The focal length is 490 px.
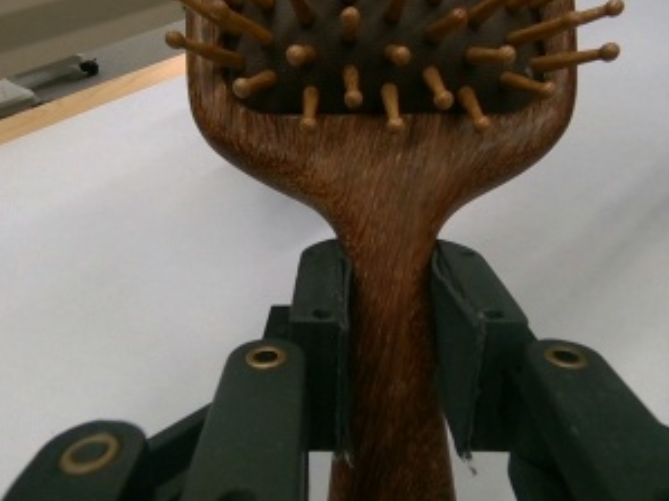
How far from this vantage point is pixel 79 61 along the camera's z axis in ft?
6.25

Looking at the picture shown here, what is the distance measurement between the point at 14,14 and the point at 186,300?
1308mm

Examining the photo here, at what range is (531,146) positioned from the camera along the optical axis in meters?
0.09

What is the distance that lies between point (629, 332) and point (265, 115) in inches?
7.10

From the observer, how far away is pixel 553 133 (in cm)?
8.9

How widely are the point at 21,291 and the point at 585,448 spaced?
263 mm

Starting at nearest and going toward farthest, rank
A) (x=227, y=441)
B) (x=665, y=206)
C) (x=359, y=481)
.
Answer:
(x=227, y=441) < (x=359, y=481) < (x=665, y=206)

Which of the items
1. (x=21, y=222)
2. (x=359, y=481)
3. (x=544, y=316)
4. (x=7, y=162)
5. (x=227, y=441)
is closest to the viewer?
(x=227, y=441)

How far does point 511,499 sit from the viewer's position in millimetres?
153

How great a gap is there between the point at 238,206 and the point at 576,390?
0.776 ft

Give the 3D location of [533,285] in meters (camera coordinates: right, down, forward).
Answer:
(0.089, 0.016, 0.216)

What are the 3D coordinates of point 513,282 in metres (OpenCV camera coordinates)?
(0.081, 0.015, 0.218)

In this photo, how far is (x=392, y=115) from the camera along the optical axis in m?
0.08

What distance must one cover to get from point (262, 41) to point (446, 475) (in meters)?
0.08

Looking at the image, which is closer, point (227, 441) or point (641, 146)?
point (227, 441)

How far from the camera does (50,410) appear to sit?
19.1cm

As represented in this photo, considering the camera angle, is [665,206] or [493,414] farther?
[665,206]

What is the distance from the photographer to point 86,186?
0.30 m

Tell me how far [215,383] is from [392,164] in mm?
141

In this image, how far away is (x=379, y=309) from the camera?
0.09 meters

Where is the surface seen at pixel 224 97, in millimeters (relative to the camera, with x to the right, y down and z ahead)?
(-19, -27, 84)

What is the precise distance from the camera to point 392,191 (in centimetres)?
8.6
